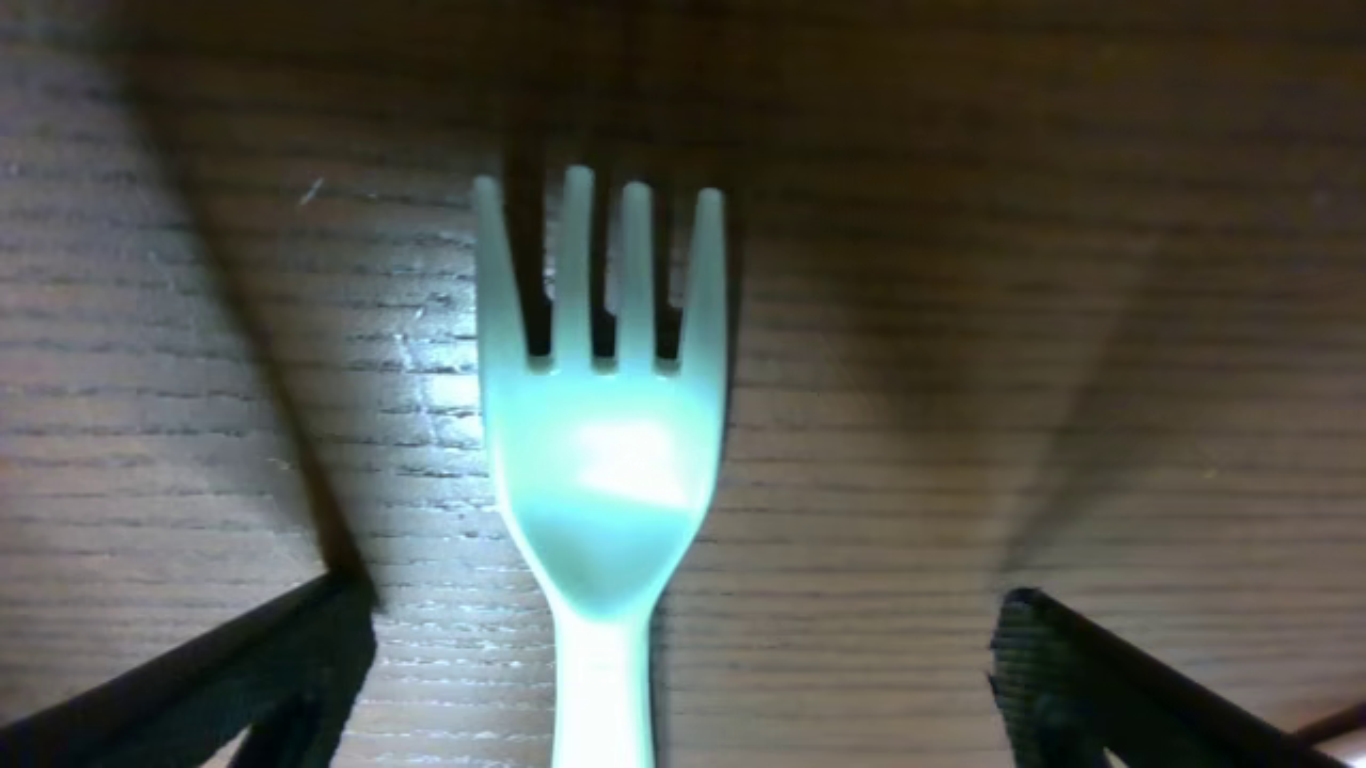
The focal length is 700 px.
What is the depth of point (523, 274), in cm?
6.9
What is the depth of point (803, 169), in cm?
6.4
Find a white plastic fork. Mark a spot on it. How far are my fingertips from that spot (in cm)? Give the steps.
Where the fingertips would meet: pixel (675, 635), depth ≈ 9.5 cm
White plastic fork: pixel (605, 427), depth ≈ 7.3 cm
Forward = object depth - fingertip depth = 7.3 - 9.5 = -2.2 cm
Right of the fingertips ≈ -0.7 cm
Down from the fingertips ≈ -3.0 cm
Total distance = √(forward² + right² + down²) = √((-2.2)² + (-0.7)² + (-3.0)²) = 3.8 cm
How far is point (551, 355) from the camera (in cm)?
7.1
